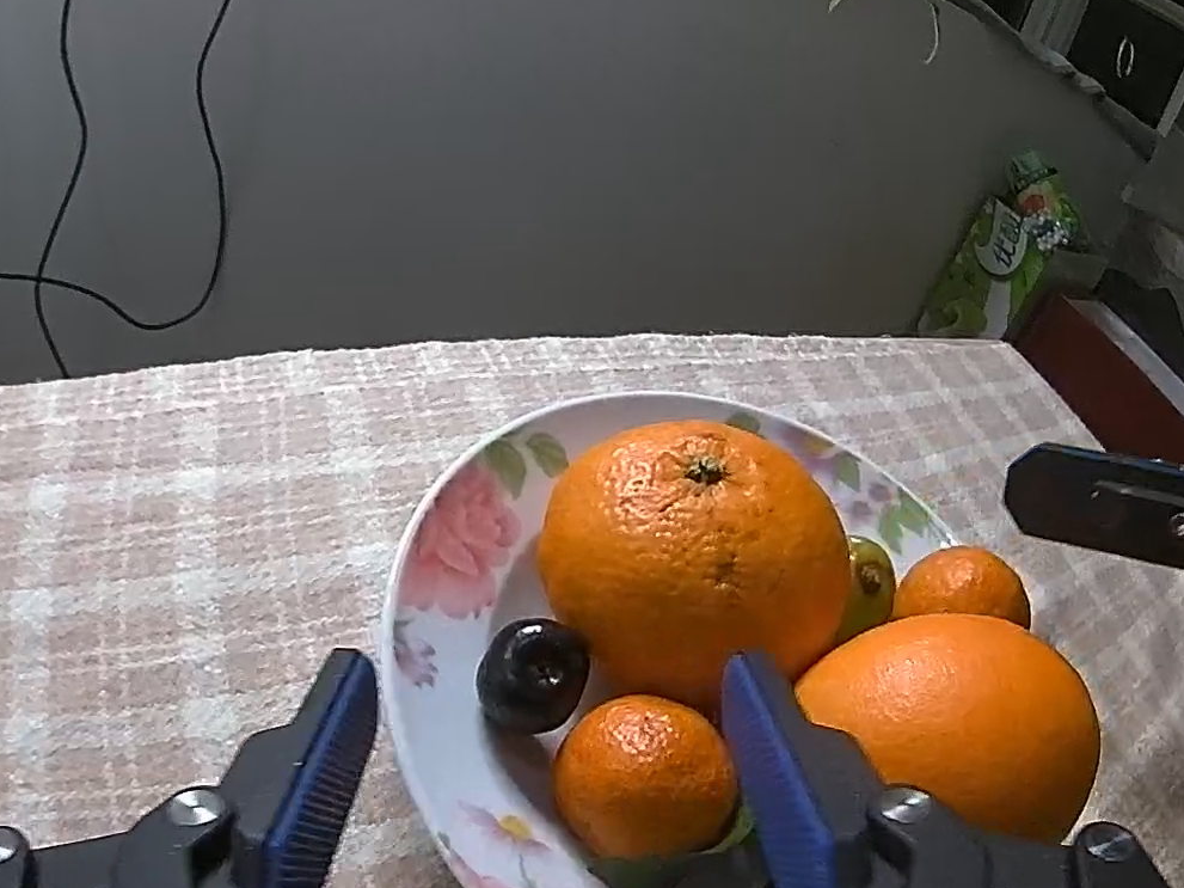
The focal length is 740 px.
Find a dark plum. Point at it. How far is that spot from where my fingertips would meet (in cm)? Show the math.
Where the fingertips would meet: at (548, 665), depth ≈ 13.1 cm
Dark plum: at (533, 674), depth ≈ 14.3 cm
Forward = object depth - fingertip depth = 14.3 - 13.1 = 1.2 cm
Right of the fingertips ≈ -0.3 cm
Down from the fingertips ≈ 0.5 cm
Distance = sqrt(forward^2 + right^2 + down^2) = sqrt(1.2^2 + (-0.3)^2 + 0.5^2) = 1.3 cm
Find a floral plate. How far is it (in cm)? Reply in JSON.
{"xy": [447, 540], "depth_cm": 17.0}
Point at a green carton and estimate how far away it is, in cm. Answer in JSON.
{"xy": [1002, 253], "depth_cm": 72.3}
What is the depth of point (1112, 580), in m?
0.267
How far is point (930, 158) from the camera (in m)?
0.656
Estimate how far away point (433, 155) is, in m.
0.492
